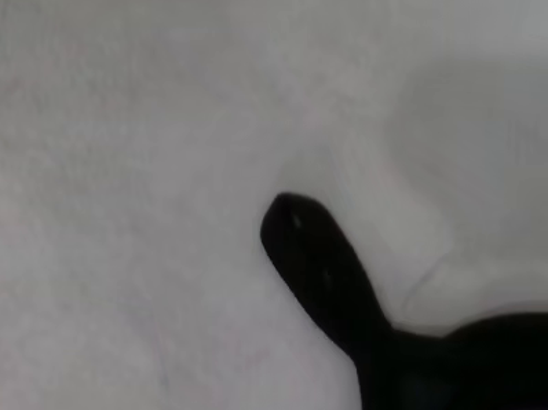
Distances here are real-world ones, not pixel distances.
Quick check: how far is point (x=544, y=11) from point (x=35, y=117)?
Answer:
0.122 meters
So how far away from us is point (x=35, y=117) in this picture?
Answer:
0.184 meters
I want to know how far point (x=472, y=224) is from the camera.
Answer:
0.192 meters
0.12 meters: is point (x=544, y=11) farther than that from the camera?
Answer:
Yep
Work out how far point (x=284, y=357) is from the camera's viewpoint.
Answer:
0.183 meters
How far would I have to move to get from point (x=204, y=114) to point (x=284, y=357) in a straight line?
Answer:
0.057 meters
